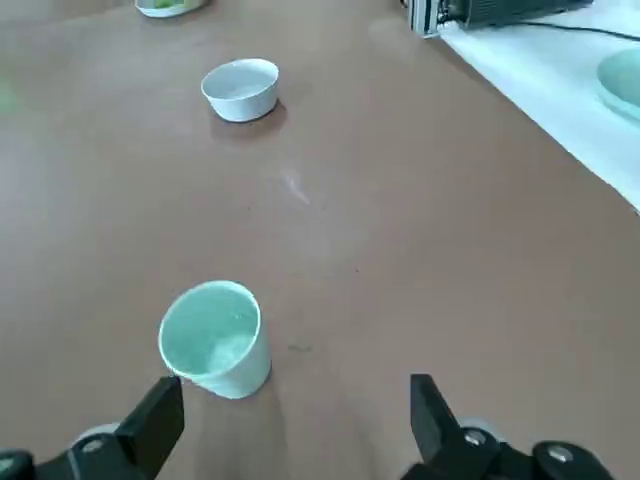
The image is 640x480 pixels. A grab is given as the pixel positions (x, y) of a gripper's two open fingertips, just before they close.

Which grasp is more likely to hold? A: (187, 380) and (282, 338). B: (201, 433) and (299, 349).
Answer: A

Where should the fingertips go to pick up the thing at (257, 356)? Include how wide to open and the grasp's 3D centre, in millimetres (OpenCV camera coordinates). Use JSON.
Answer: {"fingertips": [[193, 398], [278, 332]], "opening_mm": 90, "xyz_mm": [-74, 109, 343]}

